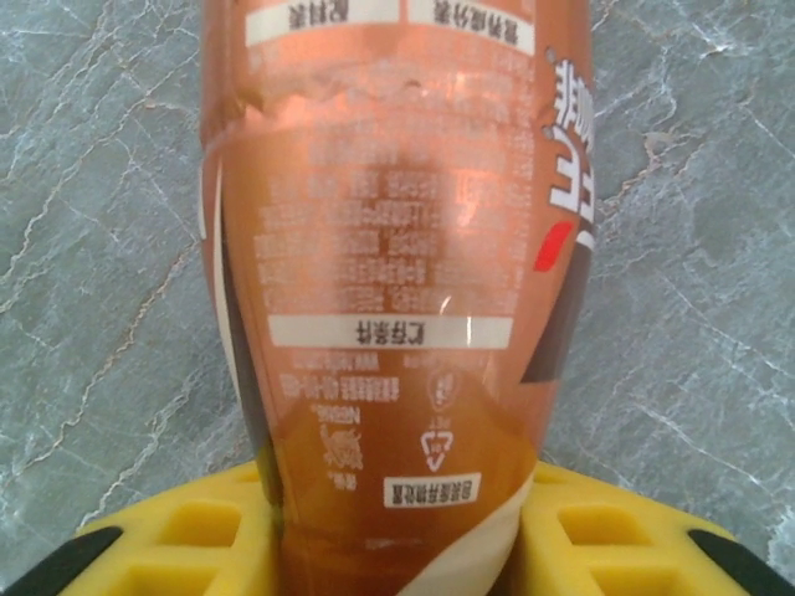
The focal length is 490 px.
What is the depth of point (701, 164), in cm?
10.4
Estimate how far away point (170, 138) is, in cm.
11.3
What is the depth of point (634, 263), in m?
0.101
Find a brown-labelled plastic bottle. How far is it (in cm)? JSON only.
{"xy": [398, 286], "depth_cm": 5.3}
